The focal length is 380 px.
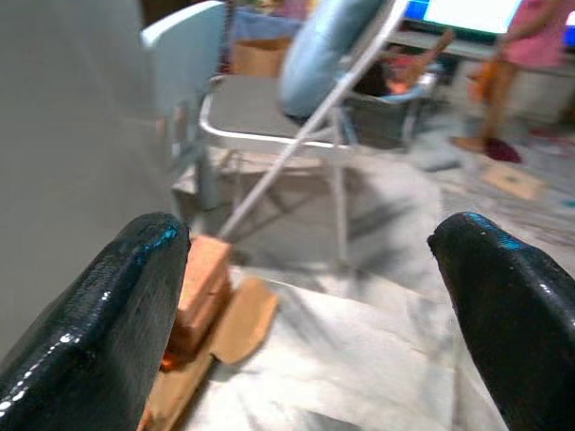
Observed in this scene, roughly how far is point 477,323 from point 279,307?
96.6cm

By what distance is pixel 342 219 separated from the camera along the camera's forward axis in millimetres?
1048

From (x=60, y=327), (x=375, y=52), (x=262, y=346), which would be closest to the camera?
(x=60, y=327)

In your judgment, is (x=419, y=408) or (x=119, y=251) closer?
(x=119, y=251)

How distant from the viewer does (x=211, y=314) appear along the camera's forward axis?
89.9 centimetres

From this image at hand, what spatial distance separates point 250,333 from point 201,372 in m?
0.154

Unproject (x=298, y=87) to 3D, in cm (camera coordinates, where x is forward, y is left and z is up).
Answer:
(90.8, -2.6, 30.6)

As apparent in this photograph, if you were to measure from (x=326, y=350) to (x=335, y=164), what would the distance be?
0.453 meters

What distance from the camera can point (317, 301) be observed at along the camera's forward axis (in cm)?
104.7

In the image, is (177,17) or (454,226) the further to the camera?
(177,17)

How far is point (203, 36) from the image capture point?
0.889 m

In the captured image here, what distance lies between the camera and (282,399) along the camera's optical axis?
848 millimetres

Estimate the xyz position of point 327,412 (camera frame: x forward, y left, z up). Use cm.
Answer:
(83.6, -8.7, -42.9)

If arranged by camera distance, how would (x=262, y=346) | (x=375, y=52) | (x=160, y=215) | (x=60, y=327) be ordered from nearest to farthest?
(x=60, y=327) → (x=160, y=215) → (x=375, y=52) → (x=262, y=346)

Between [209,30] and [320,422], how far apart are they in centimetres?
93.2

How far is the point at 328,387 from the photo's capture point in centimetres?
87.4

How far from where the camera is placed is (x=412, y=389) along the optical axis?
0.888m

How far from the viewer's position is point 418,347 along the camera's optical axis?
0.971 meters

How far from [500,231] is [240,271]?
41.09 inches

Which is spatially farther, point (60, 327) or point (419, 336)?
point (419, 336)

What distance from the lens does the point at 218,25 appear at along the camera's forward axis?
951 millimetres

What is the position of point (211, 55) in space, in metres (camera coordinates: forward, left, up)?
(0.964, 0.194, 0.408)

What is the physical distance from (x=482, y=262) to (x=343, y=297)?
1.016 meters
